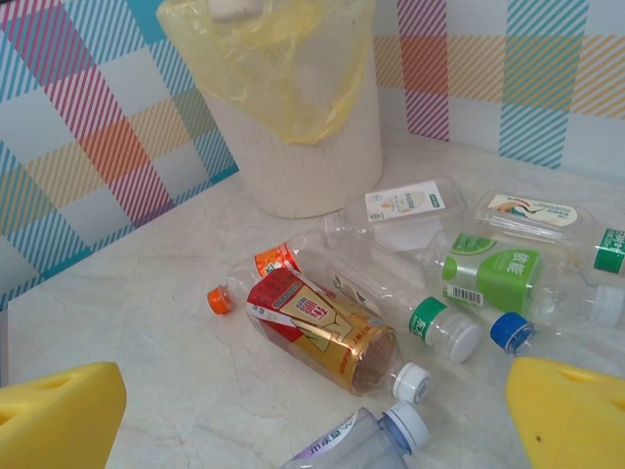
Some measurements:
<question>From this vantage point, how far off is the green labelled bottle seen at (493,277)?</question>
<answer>Roughly 337mm</answer>
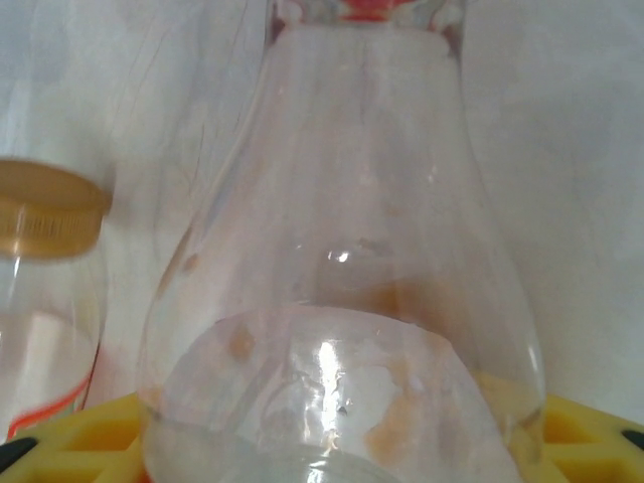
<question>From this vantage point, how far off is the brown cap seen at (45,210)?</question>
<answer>Roughly 115mm</answer>
